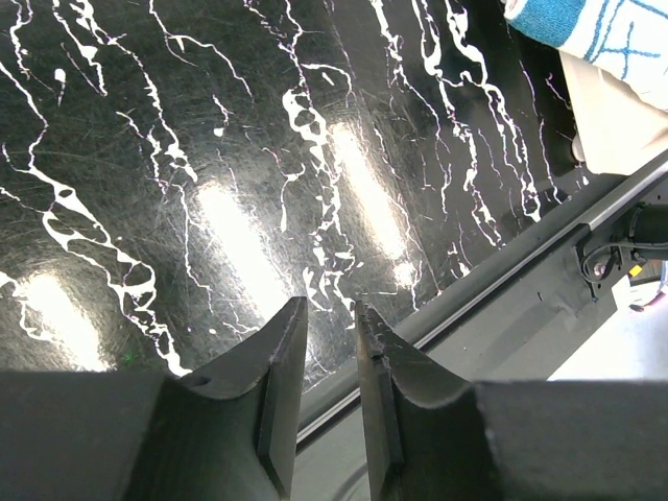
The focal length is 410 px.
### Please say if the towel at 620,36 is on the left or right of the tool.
right

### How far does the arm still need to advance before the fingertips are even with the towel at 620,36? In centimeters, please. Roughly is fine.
25 cm

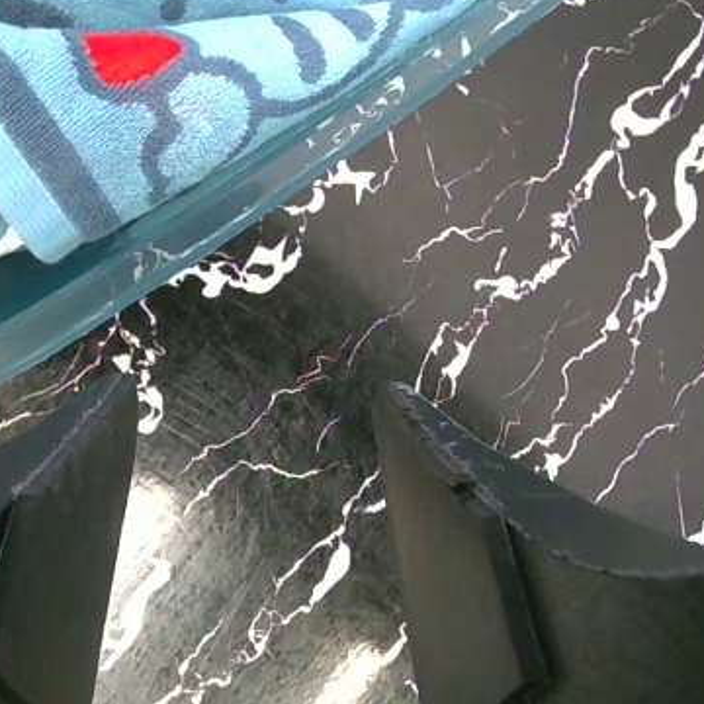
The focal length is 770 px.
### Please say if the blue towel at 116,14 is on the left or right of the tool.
left

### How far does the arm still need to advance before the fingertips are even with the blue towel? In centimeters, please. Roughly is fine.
14 cm

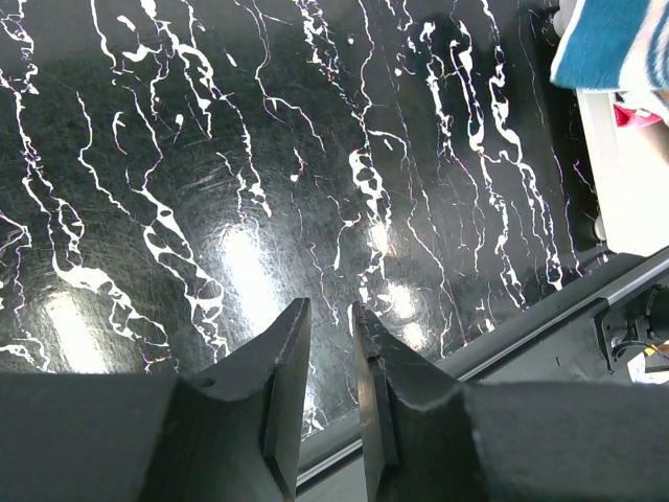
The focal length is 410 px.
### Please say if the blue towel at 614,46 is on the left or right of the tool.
right

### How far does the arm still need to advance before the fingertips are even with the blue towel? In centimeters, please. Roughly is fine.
25 cm

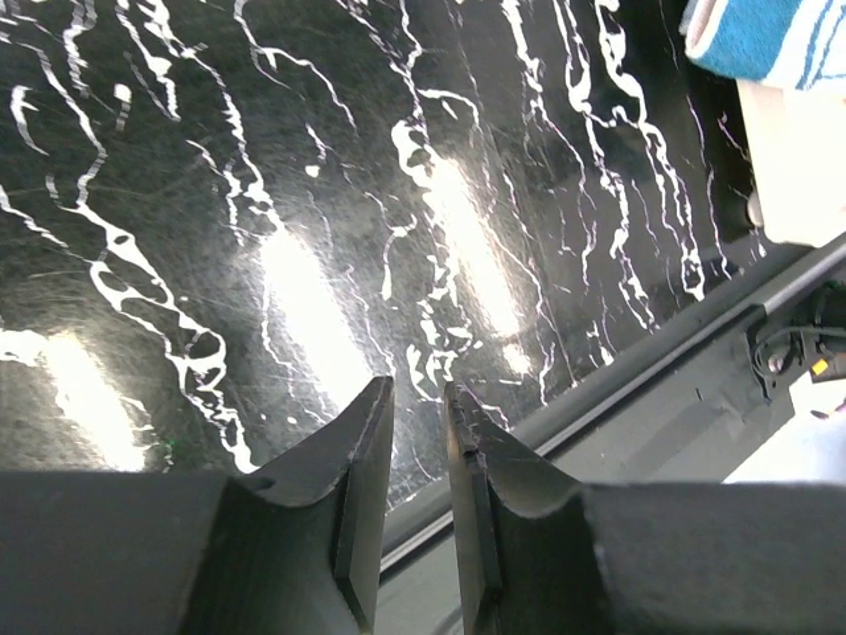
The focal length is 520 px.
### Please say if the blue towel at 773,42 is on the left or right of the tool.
right

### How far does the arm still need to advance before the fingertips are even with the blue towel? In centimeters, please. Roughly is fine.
25 cm

